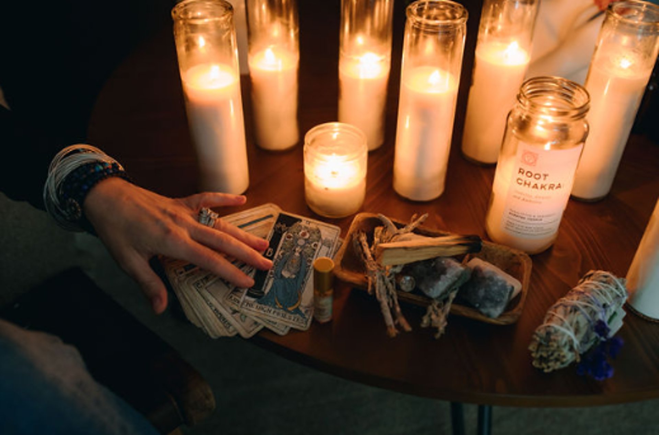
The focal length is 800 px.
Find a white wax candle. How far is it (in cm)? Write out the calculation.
Location: (609, 120)
Edges: (589, 198), (627, 52)
Span in the image = sqrt((627 - 589)**2 + (198 - 52)**2) = 151 px
Physical span ~ 15.5 cm
Depth = focal length * physical span / span in the image = 800 * 15.5 / 151 = 82.1 cm
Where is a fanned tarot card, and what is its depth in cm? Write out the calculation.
Location: (290, 271)
Edges: (270, 319), (312, 219)
Span in the image = sqrt((312 - 270)**2 + (319 - 219)**2) = 108 px
Physical span ~ 10.8 cm
Depth = focal length * physical span / span in the image = 800 * 10.8 / 108 = 80.0 cm
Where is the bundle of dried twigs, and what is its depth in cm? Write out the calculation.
Location: (401, 254)
Edges: (393, 336), (412, 216)
Span in the image = sqrt((412 - 393)**2 + (336 - 216)**2) = 121 px
Physical span ~ 11.3 cm
Depth = focal length * physical span / span in the image = 800 * 11.3 / 121 = 74.7 cm
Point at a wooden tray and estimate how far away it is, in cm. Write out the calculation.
Location: (488, 252)
Edges: (340, 248), (528, 288)
Span in the image = sqrt((528 - 340)**2 + (288 - 248)**2) = 192 px
Physical span ~ 18.5 cm
Depth = focal length * physical span / span in the image = 800 * 18.5 / 192 = 77.1 cm
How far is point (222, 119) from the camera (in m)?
0.841
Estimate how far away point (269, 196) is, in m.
0.893
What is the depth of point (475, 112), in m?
0.900
